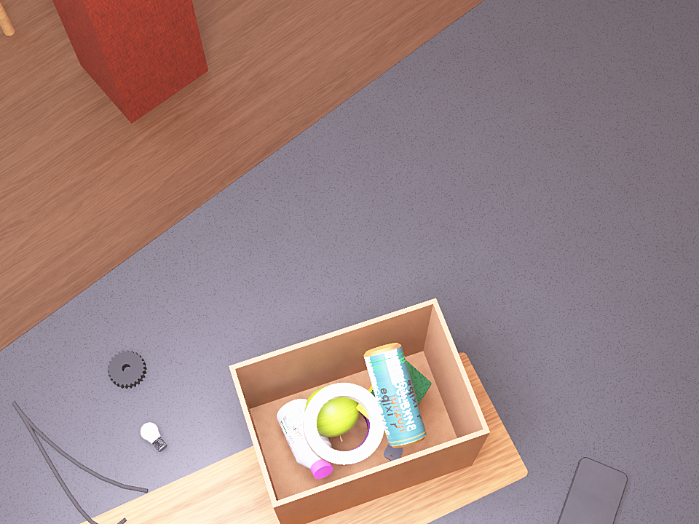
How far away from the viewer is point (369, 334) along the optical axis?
1.458 metres

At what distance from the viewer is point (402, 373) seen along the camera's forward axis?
1.378m

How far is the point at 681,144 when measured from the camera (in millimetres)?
1775

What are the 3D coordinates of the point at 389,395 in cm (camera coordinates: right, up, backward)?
(5.4, -17.8, -137.3)

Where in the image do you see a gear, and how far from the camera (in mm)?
(129, 375), 1603 mm

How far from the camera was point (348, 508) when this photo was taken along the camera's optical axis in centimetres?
153.5

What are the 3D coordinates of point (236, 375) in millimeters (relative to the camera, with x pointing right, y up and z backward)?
(-153, -153, -1391)

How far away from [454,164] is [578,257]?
0.261m

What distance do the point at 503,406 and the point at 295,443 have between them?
33.7 cm

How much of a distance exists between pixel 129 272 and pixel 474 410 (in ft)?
2.084

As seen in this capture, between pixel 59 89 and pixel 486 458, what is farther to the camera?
pixel 59 89

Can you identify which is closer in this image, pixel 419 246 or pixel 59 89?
pixel 419 246

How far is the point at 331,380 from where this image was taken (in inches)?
63.33

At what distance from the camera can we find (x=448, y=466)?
4.929ft

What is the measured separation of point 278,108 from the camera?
2.650 meters

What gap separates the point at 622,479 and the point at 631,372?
0.569ft

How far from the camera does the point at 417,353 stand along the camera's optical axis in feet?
5.345

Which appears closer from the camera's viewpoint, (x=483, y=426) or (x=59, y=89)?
(x=483, y=426)
